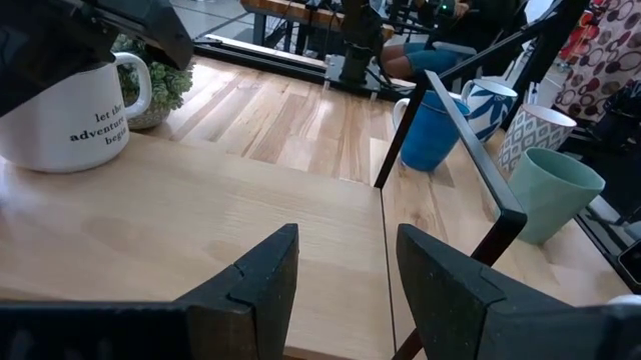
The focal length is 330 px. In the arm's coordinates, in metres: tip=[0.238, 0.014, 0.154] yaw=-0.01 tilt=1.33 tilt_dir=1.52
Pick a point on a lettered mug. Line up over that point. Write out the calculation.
Lettered mug: at (69, 119)
Going straight down, the gripper lands: below the picture
Offset right in the picture ≈ -0.207 m
Offset up in the picture ≈ 0.163 m
Picture right, in the arm's axes = (cos(yaw), sin(yaw)) = (cos(-0.01), sin(-0.01)) = (1.000, -0.010)
Picture up, in the arm's axes = (-sin(yaw), cos(yaw)) = (0.010, 1.000)
Move = offset right × picture right + offset up × picture up = -0.207 × (1.000, -0.010) + 0.163 × (0.010, 1.000) = (-0.205, 0.165) m
Target = tip + move = (0.238, 0.014) + (-0.205, 0.165) = (0.033, 0.179) m
Length of the move = √((-0.205)² + 0.165²) = 0.263 m
Lined up to begin with (within 0.02 m)? 0.263 ≥ 0.02, so no
